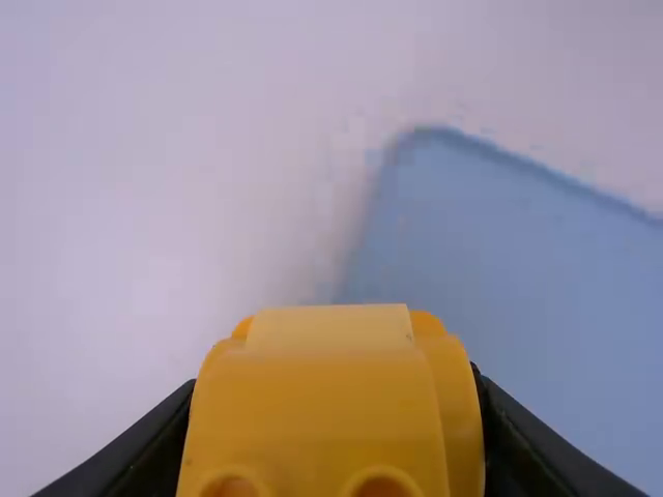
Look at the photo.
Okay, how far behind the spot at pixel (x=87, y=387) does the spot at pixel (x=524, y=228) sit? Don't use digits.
Forty-three millimetres.
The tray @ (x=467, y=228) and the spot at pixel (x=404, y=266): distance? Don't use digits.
Forty-five millimetres.
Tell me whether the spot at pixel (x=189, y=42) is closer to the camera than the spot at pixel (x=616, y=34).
Yes.
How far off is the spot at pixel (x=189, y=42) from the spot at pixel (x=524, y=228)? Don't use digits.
Two hundred twenty-one millimetres.
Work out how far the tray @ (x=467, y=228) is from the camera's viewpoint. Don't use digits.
Two hundred thirty-six millimetres.
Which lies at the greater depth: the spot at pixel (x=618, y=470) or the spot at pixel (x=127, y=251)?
The spot at pixel (x=618, y=470).
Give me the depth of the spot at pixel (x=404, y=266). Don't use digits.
Two hundred twenty-eight millimetres.
